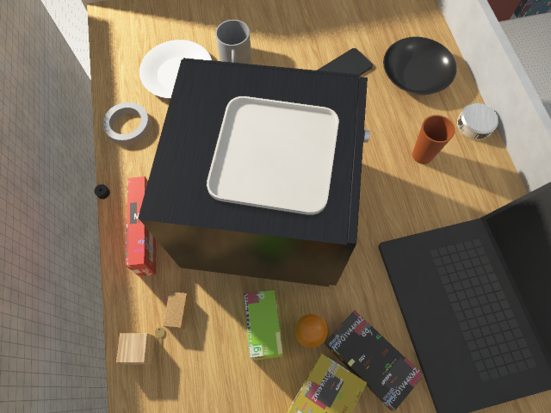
Please report the distance between the lens and the spot at pixel [63, 102].
A) 0.67 m
B) 1.23 m
B) 1.23 m
Is the tray seen at [275, 155] more than 2 m from where the picture was taken?
A) No
B) Yes
A) No
If I drew a straight line from the spot at pixel [404, 15] to the spot at pixel [132, 286], how long would it be?
A) 1.39 m
B) 0.98 m
C) 0.70 m
B) 0.98 m
How far from the camera would you say the spot at pixel [132, 286] is?
A) 0.43 m
B) 1.97 m
C) 0.91 m
C) 0.91 m
What's nearer the camera in this picture, the mug seen at [233, 36] or the box seen at [138, 233]?
A) the mug
B) the box
B) the box
Which is closer to where the photo was taken from, the spot at pixel [151, 140] or the spot at pixel [448, 391]?
A) the spot at pixel [151, 140]
B) the spot at pixel [448, 391]
B) the spot at pixel [448, 391]
